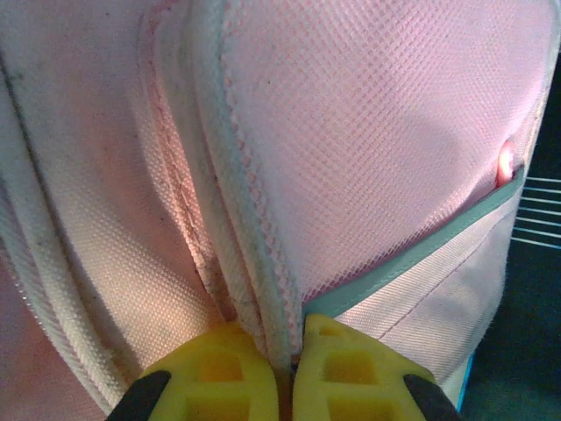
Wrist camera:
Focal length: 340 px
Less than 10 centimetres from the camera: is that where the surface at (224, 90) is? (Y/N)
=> Y
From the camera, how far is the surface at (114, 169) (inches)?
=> 3 inches
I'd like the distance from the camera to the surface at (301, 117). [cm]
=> 8 centimetres
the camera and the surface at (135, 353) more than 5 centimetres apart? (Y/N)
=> Y
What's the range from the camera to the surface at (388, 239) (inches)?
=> 4 inches
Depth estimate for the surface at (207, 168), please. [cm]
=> 7 centimetres
